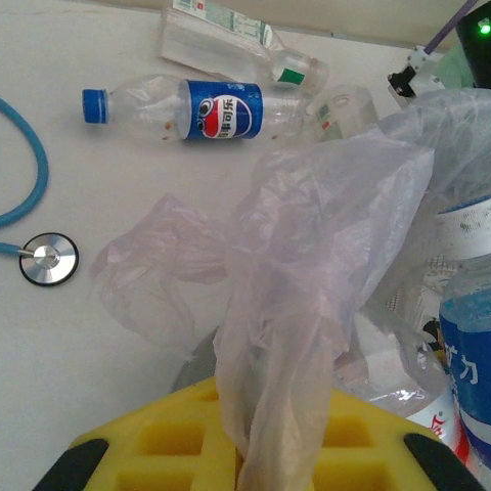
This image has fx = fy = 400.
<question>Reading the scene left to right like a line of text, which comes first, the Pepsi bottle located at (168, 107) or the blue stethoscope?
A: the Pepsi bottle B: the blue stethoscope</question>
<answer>B</answer>
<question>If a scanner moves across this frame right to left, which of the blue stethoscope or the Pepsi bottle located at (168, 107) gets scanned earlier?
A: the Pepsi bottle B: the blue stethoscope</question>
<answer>A</answer>
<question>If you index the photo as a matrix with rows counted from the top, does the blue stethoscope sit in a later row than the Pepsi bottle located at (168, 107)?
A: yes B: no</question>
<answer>A</answer>
